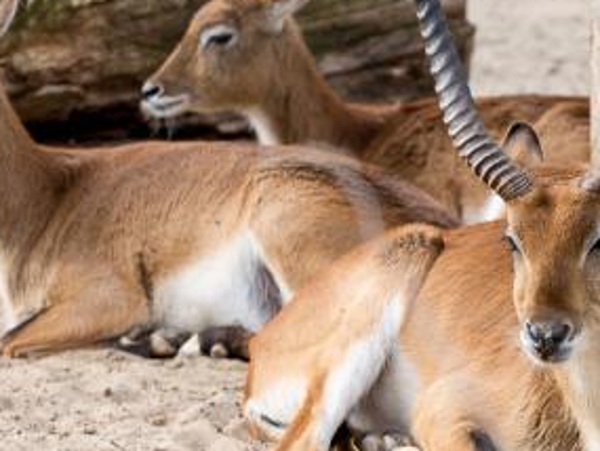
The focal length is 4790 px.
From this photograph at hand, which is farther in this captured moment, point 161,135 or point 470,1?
point 470,1

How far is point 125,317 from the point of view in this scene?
16.3 meters

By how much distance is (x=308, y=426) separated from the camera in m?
12.8

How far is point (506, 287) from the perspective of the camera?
1303 cm

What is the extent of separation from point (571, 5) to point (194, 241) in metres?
11.6

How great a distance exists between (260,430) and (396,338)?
0.47 meters

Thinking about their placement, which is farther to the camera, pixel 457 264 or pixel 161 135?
pixel 161 135

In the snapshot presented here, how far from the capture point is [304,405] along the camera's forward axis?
13.0 meters

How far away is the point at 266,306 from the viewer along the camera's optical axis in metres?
16.1

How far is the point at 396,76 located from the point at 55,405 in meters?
6.70

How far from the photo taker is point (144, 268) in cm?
1659

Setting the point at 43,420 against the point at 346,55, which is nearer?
the point at 43,420

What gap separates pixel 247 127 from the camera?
811 inches

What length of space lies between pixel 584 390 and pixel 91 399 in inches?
107

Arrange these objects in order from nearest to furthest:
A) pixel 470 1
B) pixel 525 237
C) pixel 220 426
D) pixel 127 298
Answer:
pixel 525 237 < pixel 220 426 < pixel 127 298 < pixel 470 1

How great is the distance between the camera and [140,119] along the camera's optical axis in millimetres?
19884

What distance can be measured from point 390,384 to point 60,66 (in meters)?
6.04

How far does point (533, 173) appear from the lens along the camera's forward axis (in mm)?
12413

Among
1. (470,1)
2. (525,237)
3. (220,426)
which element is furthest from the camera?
(470,1)

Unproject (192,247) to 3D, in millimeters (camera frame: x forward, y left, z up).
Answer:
(16400, 368, -76)

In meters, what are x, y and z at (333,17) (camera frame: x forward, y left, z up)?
(20.26, -0.14, 0.88)

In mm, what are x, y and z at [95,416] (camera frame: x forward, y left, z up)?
(13846, 590, -550)

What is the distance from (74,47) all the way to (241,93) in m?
0.86
